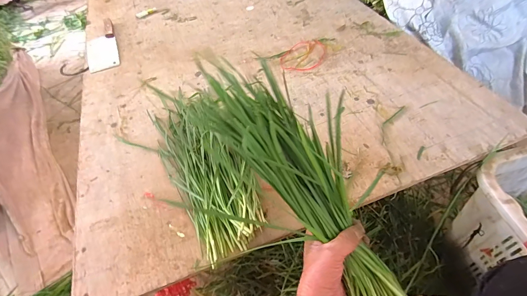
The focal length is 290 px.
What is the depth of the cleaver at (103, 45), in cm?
94.0
